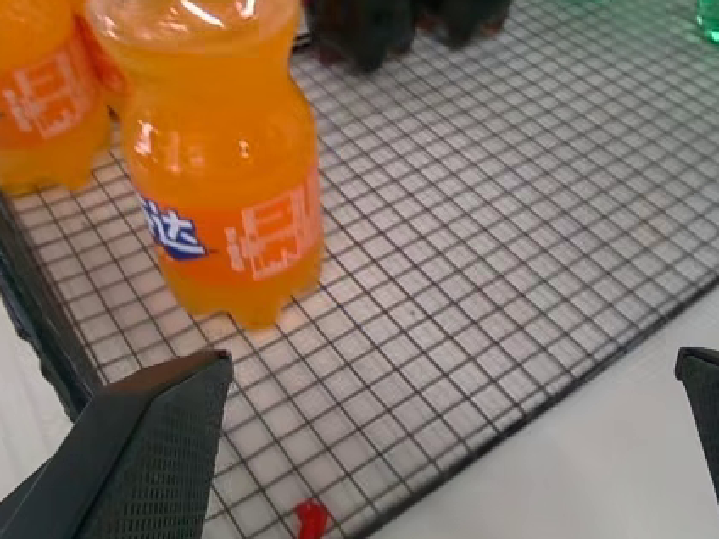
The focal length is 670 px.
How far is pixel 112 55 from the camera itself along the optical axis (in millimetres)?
182

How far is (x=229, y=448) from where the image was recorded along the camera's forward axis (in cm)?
22.7

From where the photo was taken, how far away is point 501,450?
0.222 meters

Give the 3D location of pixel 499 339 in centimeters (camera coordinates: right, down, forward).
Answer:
(5.3, 2.7, 25.2)

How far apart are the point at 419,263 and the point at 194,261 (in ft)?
0.315

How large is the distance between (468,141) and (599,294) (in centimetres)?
10.7

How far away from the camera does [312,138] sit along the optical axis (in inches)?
8.75

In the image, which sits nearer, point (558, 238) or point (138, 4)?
point (138, 4)

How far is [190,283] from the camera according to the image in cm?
23.5

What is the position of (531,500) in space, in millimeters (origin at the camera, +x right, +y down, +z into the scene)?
(55, 75, 208)

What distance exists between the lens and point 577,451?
0.219 metres

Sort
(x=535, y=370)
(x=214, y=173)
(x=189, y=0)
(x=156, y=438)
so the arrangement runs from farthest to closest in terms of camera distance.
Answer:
1. (x=535, y=370)
2. (x=214, y=173)
3. (x=189, y=0)
4. (x=156, y=438)

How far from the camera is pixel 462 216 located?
0.973 ft

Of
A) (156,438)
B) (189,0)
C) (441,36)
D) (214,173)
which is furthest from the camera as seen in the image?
(441,36)

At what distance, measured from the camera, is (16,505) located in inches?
2.62

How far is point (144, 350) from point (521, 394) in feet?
0.462

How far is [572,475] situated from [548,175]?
0.495 feet

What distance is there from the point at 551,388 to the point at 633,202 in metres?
0.111

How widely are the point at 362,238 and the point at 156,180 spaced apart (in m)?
0.106

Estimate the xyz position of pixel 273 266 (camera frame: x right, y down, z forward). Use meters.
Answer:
(-0.029, -0.001, 0.232)

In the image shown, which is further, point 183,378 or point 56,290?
point 56,290

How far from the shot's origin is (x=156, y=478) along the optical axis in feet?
0.248

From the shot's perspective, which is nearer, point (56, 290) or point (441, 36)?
point (56, 290)
